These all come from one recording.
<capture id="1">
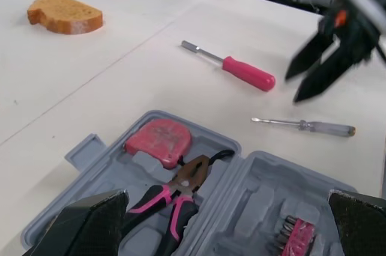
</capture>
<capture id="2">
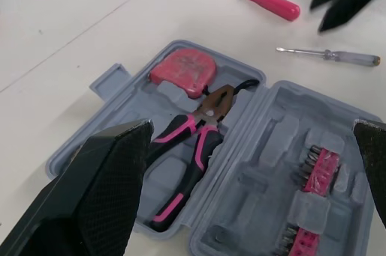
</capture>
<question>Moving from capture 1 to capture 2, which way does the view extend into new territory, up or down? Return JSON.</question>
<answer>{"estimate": "down"}</answer>
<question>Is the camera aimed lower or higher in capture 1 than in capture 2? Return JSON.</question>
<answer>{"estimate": "higher"}</answer>
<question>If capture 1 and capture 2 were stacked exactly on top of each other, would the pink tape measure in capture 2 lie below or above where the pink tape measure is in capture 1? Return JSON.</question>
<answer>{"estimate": "above"}</answer>
